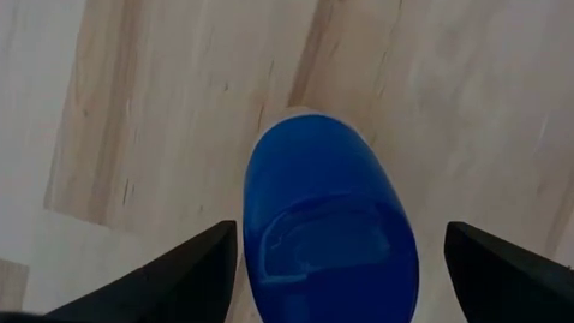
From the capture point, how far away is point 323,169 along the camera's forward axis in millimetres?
90

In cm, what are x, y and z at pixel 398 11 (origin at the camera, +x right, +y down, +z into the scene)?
(4.7, -6.3, 16.3)

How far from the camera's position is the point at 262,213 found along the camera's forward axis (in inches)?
3.40

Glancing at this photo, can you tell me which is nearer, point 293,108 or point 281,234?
point 281,234

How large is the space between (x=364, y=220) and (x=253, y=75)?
10.6 centimetres

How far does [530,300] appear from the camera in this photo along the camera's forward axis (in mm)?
69

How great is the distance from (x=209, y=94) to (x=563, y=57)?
0.506ft

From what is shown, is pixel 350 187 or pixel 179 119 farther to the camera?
pixel 179 119

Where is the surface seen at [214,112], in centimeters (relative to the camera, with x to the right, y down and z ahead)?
(-3.1, -2.1, 17.3)

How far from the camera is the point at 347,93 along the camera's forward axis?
0.552 ft

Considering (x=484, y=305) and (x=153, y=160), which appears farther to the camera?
(x=153, y=160)

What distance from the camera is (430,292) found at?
17.7cm

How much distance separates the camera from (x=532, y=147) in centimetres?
16.6

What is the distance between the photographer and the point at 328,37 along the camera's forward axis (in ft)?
0.55

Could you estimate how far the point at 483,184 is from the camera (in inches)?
6.67

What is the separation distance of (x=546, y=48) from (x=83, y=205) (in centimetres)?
21.6

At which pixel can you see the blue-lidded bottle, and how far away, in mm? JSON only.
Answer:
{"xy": [327, 250], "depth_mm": 82}

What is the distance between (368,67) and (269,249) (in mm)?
109
